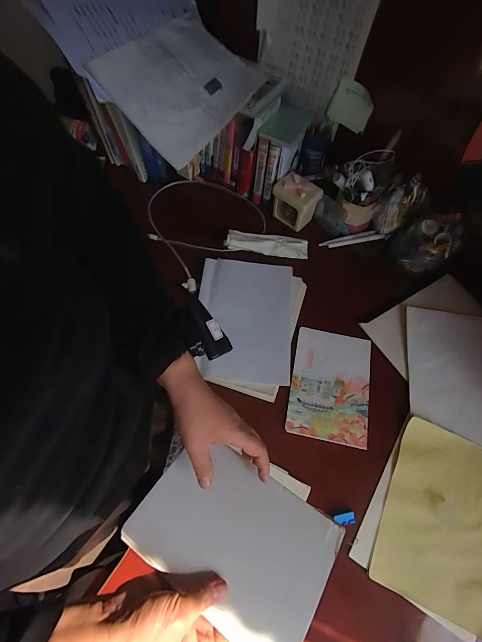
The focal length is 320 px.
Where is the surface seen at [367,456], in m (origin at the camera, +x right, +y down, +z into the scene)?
(0.213, 0.227, 0.537)

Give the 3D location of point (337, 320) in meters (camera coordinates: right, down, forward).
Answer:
(0.195, 0.000, 0.646)

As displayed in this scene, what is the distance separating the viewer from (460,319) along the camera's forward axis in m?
0.65

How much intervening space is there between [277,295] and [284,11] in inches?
20.32

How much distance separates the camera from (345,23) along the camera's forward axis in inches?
21.74

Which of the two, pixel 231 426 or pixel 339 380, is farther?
pixel 339 380

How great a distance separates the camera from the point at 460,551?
481 mm

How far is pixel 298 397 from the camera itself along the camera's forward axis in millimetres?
575

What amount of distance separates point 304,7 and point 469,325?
0.68 m

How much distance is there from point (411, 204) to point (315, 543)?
668 millimetres

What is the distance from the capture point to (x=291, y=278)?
26.39 inches

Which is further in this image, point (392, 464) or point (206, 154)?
point (206, 154)

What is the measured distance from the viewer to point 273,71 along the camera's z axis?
2.175 ft

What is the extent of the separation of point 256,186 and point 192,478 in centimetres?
63.3

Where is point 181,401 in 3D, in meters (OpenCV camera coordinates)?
(-0.064, 0.086, 0.342)

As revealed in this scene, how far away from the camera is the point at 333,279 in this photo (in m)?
0.69

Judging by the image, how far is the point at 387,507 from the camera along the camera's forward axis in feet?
1.67

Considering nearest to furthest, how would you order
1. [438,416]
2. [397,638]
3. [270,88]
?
[397,638] < [438,416] < [270,88]

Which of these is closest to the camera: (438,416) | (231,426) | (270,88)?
(231,426)

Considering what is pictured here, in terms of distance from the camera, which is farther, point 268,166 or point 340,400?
point 268,166

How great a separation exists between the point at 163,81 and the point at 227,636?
2.583 ft

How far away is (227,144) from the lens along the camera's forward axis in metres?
0.72

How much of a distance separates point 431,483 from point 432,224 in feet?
1.57
